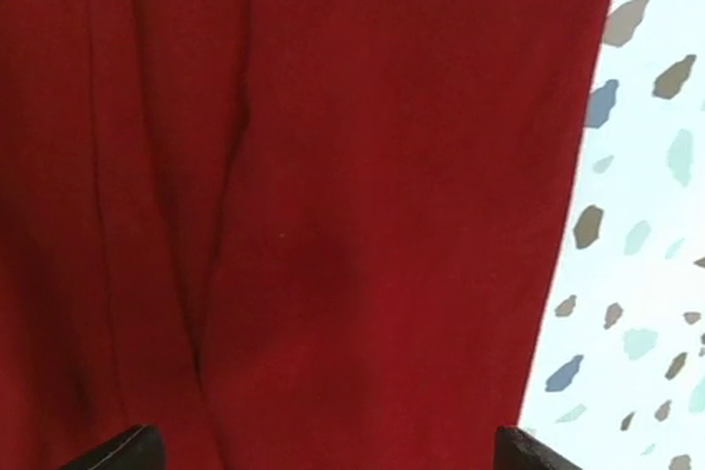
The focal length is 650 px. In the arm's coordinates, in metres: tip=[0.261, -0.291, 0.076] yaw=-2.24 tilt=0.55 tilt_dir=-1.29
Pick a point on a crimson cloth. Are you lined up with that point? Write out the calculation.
Crimson cloth: at (224, 186)
Where the gripper would land: (273, 347)
Offset right in the image ≈ -0.011 m
Offset up in the image ≈ 0.048 m
Image right, in the arm's axes = (cos(yaw), sin(yaw)) = (cos(-2.24), sin(-2.24)) = (-0.620, -0.784)
Image up, in the arm's axes = (-sin(yaw), cos(yaw)) = (0.784, -0.620)
Move = offset right * image right + offset up * image up = -0.011 * (-0.620, -0.784) + 0.048 * (0.784, -0.620) = (0.044, -0.021) m
Target = tip + move = (0.261, -0.291) + (0.044, -0.021) = (0.305, -0.312) m
Distance to move = sqrt(0.044^2 + (-0.021)^2) = 0.049 m
Lined up (within 0.02 m)? 0.049 >= 0.02, so no
